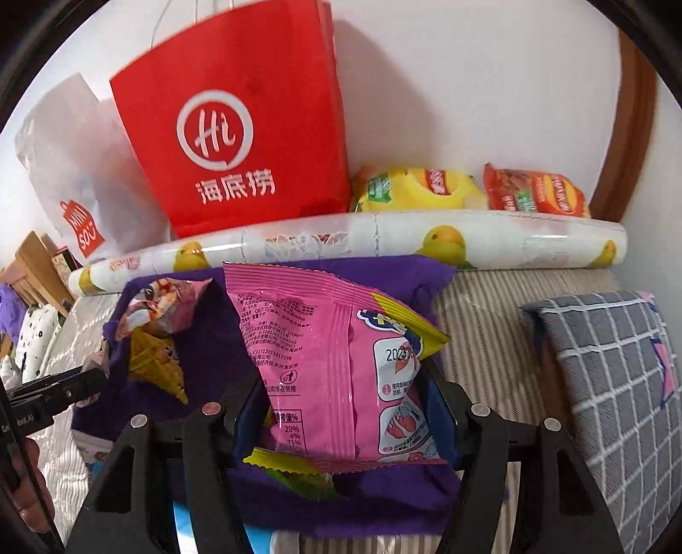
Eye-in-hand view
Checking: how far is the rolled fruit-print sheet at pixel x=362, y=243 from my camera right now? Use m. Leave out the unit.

0.22

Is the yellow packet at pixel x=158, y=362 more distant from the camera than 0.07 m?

yes

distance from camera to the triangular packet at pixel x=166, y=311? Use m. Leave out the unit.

0.18

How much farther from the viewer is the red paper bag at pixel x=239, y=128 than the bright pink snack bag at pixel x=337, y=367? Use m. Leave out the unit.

0.10

